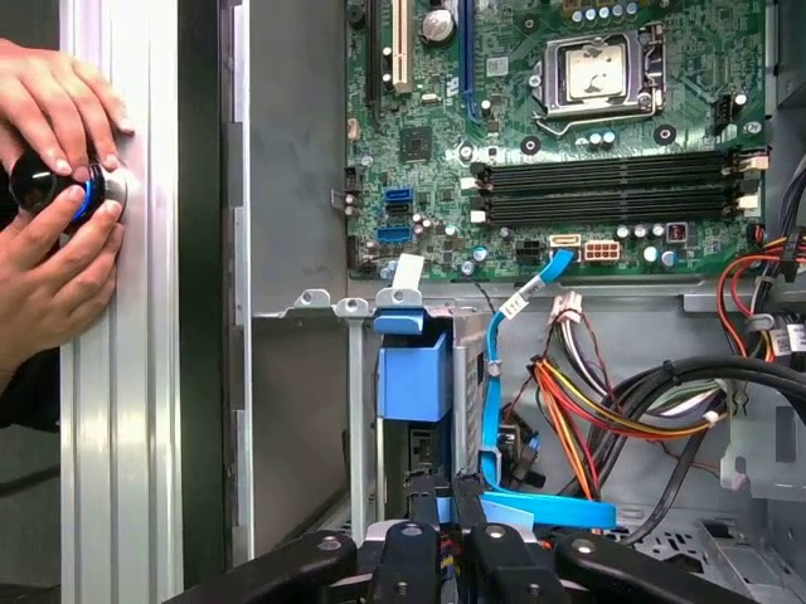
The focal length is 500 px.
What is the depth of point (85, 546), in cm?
42.2
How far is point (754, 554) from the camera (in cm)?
26.7
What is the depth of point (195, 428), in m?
0.188
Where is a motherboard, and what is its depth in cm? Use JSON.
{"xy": [522, 131], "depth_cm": 30.7}
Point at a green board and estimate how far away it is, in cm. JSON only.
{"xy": [712, 37], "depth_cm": 27.8}
